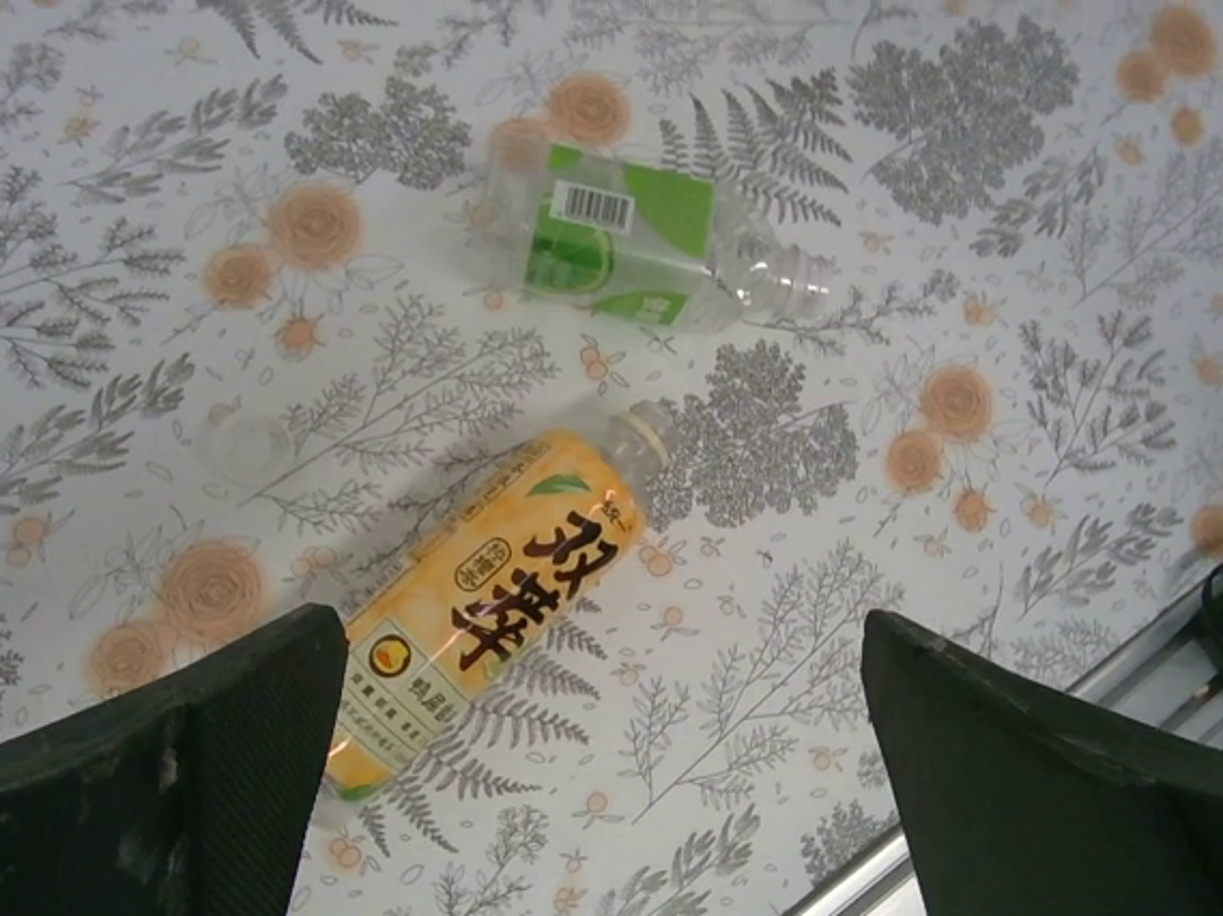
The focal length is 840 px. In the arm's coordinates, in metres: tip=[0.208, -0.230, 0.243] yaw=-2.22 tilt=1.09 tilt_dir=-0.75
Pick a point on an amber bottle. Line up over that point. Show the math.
Amber bottle: pixel (482, 624)
Spot straight below the gripper: (514, 663)
Error right in the picture ≈ -0.014 m
Error up in the picture ≈ 0.013 m
Picture right, in the arm's axes = (cos(yaw), sin(yaw)) = (cos(-2.22), sin(-2.22)) = (-0.605, -0.797)
Picture up, in the arm's axes = (-sin(yaw), cos(yaw)) = (0.797, -0.605)
Move = error right × picture right + error up × picture up = -0.014 × (-0.605, -0.797) + 0.013 × (0.797, -0.605) = (0.019, 0.003) m
Goal = tip + move = (0.208, -0.230) + (0.019, 0.003) = (0.227, -0.227) m
Distance to move = √(0.019² + 0.003²) = 0.019 m
Lined up before moving (within 0.02 m)? 0.019 < 0.02, so yes
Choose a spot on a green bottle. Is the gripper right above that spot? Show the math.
Green bottle: pixel (622, 241)
Spot straight below the gripper: (514, 663)
Error right in the picture ≈ 0.039 m
Error up in the picture ≈ 0.172 m
Picture right, in the arm's axes = (cos(yaw), sin(yaw)) = (cos(-2.22), sin(-2.22)) = (-0.605, -0.797)
Picture up, in the arm's axes = (-sin(yaw), cos(yaw)) = (0.797, -0.605)
Move = error right × picture right + error up × picture up = 0.039 × (-0.605, -0.797) + 0.172 × (0.797, -0.605) = (0.113, -0.135) m
Goal = tip + move = (0.208, -0.230) + (0.113, -0.135) = (0.321, -0.365) m
Distance to move = √(0.113² + (-0.135)²) = 0.176 m
Lined up (within 0.02 m)? 0.176 ≥ 0.02, so no
